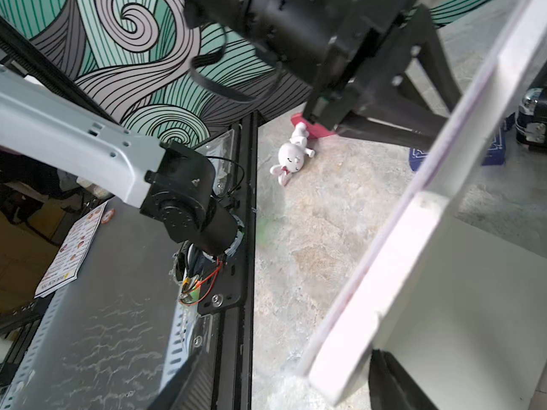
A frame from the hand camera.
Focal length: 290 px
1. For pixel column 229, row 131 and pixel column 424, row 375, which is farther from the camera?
pixel column 229, row 131
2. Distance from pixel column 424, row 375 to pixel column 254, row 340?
171 millimetres
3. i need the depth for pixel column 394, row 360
87 millimetres
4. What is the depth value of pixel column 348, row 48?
142 millimetres
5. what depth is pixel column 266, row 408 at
272 millimetres
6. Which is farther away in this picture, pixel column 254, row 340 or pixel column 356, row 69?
pixel column 254, row 340
